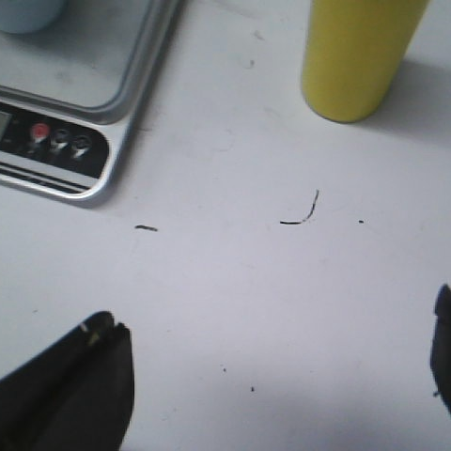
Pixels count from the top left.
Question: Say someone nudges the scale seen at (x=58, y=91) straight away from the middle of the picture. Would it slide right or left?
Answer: left

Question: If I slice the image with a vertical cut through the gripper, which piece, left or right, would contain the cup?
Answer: right

